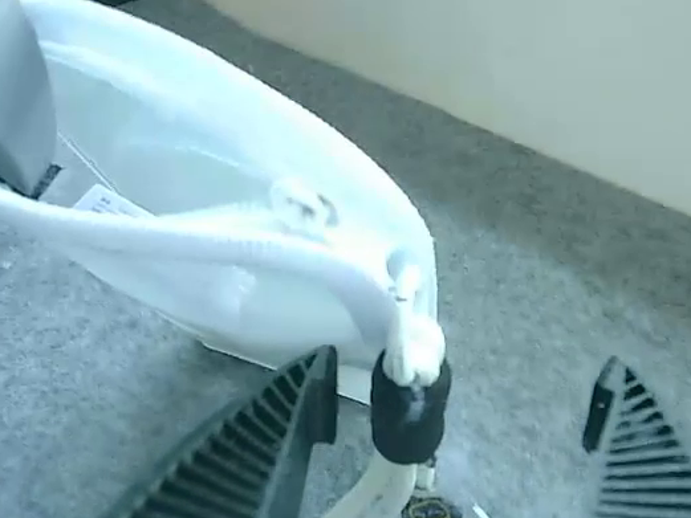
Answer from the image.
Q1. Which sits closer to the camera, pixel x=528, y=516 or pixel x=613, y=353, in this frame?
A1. Pixel x=528, y=516.

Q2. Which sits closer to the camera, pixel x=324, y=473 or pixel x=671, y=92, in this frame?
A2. Pixel x=324, y=473.

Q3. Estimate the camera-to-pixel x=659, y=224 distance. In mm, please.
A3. 388 millimetres.

